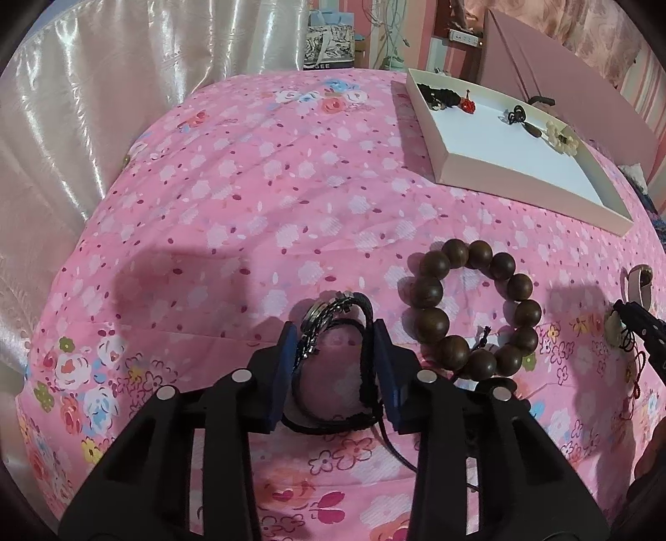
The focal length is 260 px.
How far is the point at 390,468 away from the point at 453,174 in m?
0.210

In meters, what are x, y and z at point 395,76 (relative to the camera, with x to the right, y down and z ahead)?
(0.103, -0.311, 0.330)

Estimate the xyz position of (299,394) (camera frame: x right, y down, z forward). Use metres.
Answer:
(-0.017, 0.066, 0.120)

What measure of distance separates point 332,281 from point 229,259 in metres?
0.068

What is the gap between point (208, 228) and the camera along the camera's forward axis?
6.26 inches

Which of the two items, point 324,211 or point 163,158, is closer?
point 324,211

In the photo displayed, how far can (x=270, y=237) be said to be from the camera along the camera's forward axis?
0.166 meters

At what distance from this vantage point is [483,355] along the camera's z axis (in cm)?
11.7

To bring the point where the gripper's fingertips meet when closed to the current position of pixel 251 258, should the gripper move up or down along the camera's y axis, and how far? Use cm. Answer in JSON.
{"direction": "up", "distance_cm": 4.0}

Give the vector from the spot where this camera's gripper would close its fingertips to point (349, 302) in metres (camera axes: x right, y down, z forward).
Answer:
(0.009, -0.015, 0.004)

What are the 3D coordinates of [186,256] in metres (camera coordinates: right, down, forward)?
(-0.099, -0.006, 0.154)

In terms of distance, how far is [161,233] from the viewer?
0.150 meters

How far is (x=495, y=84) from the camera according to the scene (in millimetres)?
800

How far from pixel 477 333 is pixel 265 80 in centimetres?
42.8

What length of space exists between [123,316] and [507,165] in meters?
0.375

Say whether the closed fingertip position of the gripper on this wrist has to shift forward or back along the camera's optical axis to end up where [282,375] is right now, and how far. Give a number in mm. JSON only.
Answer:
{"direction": "back", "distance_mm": 50}

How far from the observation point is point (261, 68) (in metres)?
0.520

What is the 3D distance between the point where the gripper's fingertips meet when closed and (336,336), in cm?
0.7

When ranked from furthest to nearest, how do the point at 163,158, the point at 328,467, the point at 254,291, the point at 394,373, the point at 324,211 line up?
the point at 163,158 → the point at 324,211 → the point at 254,291 → the point at 328,467 → the point at 394,373

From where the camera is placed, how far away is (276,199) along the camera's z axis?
0.182 meters

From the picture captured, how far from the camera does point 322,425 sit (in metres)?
0.110

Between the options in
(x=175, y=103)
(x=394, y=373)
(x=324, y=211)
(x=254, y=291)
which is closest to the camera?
(x=394, y=373)

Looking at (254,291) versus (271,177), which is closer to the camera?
(254,291)

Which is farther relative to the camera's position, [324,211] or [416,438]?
[324,211]

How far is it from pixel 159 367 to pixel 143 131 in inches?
12.98

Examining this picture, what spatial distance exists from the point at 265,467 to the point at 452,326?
0.428 ft

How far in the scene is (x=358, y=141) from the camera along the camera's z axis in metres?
0.225
